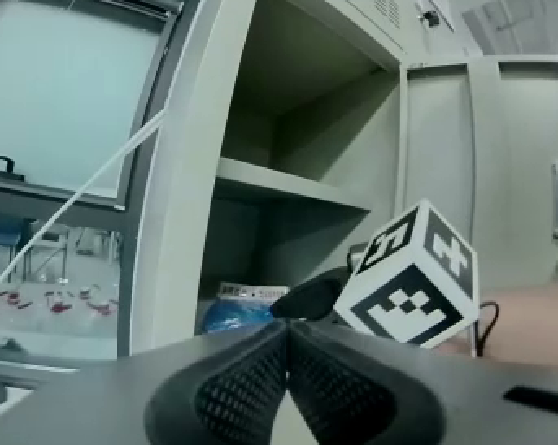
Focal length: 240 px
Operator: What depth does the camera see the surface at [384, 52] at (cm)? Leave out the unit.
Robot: 29.2
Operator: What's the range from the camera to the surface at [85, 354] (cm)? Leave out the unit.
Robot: 87.4
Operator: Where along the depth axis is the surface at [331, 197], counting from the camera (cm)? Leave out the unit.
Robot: 31.8
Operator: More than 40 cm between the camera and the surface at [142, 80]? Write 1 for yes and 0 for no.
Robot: 1
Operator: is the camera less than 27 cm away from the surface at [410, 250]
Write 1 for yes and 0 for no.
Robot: 1
